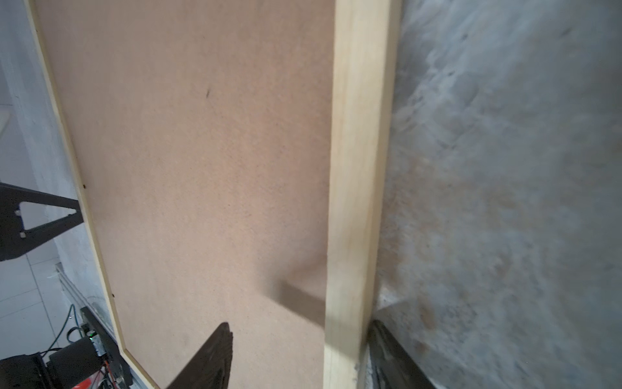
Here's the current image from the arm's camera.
Operator: In terms of distance from the camera, does pixel (x=308, y=163) exceed pixel (x=490, y=141)? Yes or no?
Robot: Yes.
Operator: How much distance separates the camera from pixel (x=429, y=366) in cm? Leave out the unit.
Robot: 8.5
Operator: Where along the depth axis is pixel (x=178, y=366), counting from the camera in cm? Leave out the unit.
Robot: 21.4
Operator: How far is pixel (x=546, y=342) from me, looking through this camera in cm? Leave out the unit.
Robot: 6.5
